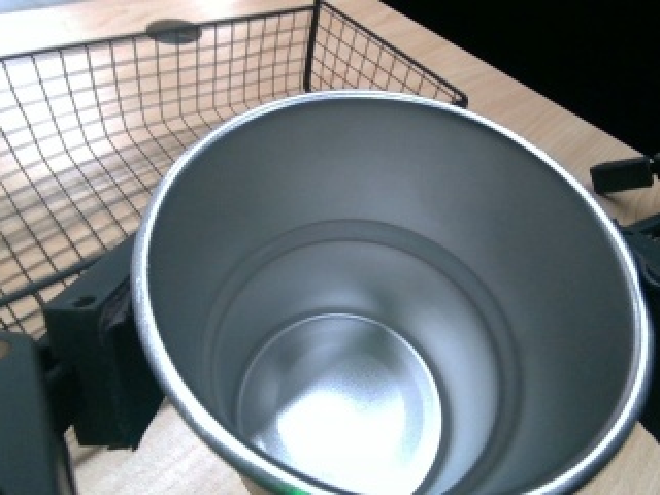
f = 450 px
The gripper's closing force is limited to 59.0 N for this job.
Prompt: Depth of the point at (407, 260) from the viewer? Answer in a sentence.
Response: From where the picture was taken, the point at (407, 260) is about 4.2 in away.

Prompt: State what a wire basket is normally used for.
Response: Holding or storing items

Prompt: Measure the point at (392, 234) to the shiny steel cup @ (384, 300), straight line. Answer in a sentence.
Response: The actual distance between the point at (392, 234) and the shiny steel cup @ (384, 300) is close to 0.8 in.

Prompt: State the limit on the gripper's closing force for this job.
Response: The closing force is limited to 59.0 N.

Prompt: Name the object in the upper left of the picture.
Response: It is a black wire mesh basket.

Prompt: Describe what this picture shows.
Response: An empty metal cup is held between black gripper fingers above a light wooden surface, with a black wire basket behind it.

